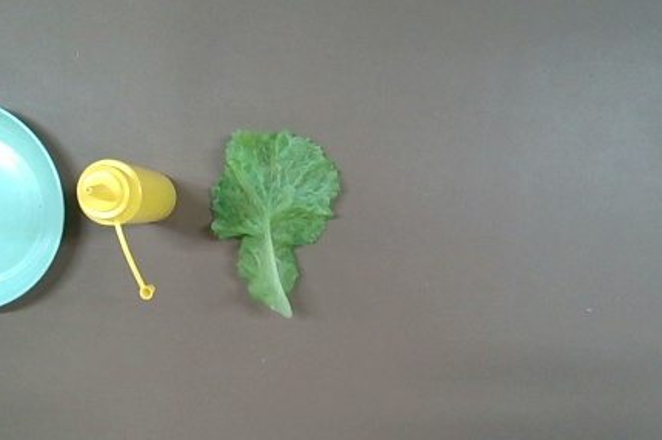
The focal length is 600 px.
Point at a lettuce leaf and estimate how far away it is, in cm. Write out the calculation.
Position in the image: (276, 190)
Opposite edges: (241, 274), (297, 136)
Size in the image = √((297 − 241)² + (274 − 136)²) = 149 px
Actual size ≈ 13.8 cm
Distance from the camera = focal length × actual size / size in the image = 600 × 13.8 / 149 = 55.6 cm
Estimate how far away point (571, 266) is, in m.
0.57
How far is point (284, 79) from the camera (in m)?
0.55
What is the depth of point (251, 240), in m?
0.56
